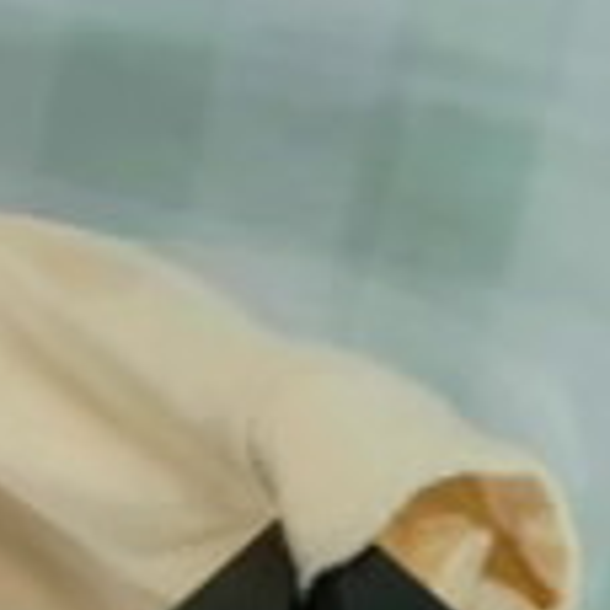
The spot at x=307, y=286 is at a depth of 11.4 inches.
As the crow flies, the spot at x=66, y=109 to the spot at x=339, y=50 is 2.7 inches.
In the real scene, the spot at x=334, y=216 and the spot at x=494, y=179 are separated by 1.5 inches, point to point.
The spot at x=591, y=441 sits 11.0 inches from the camera.
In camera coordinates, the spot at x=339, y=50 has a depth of 11.3 inches.
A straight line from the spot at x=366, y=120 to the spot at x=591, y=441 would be 3.6 inches long.
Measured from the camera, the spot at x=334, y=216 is 11.4 inches away.
